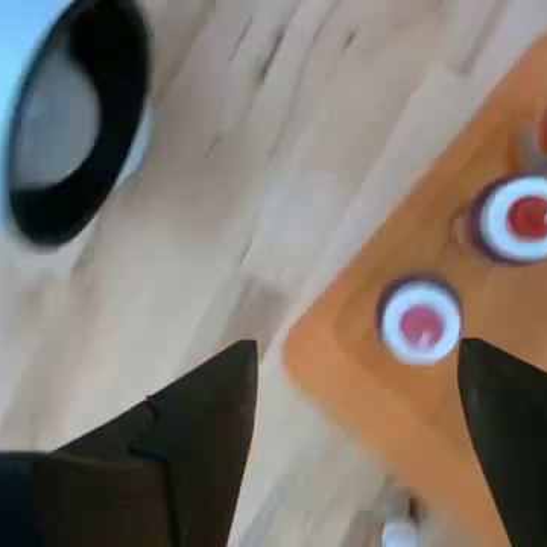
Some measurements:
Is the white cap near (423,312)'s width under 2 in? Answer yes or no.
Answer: Yes.
